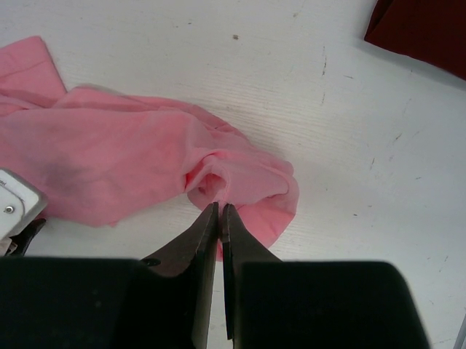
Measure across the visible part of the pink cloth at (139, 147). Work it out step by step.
Real size ≈ 16.7 cm
Edge pixels: (107, 223), (161, 98)
Size in pixels = √((161 - 107)² + (223 - 98)²) = 136 px
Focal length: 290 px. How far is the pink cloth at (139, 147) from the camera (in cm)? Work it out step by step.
Distance = focal length · real size / size in pixels = 290 · 16.7 / 136 = 35.6 cm
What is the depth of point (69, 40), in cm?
33.4
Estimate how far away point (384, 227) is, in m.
0.374
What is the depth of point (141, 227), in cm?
37.4
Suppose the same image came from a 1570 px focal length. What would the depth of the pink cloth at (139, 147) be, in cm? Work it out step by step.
Distance = focal length · real size / size in pixels = 1570 · 16.7 / 136 = 192.8 cm
